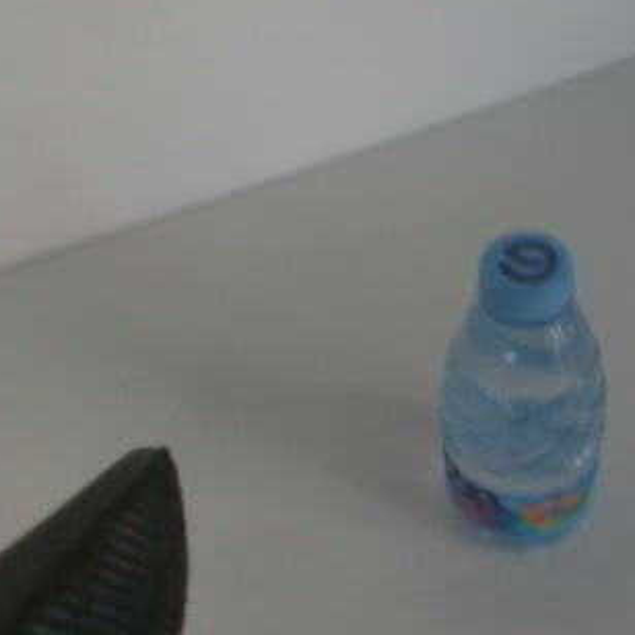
Question: How much jaw opening does the bottle at (522, 398) require in m? A rough figure will do.
Answer: 0.06 meters

Question: Please tell me the depth of the bottle at (522, 398) as seen from the camera. I need it in m. A rough figure will do.
Answer: 0.32 meters

